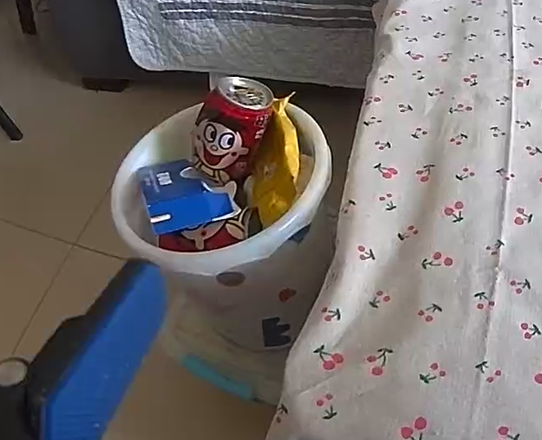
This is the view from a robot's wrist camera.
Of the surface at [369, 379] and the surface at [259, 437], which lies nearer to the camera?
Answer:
the surface at [369, 379]
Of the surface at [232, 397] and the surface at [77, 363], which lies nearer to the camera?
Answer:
the surface at [77, 363]
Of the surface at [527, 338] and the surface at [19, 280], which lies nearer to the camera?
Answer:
the surface at [527, 338]
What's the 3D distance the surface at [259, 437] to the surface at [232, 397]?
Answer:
approximately 63 millimeters
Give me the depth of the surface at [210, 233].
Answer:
approximately 389 millimeters
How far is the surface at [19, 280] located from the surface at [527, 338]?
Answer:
approximately 786 millimeters
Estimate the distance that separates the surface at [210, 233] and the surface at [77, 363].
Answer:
approximately 307 millimeters
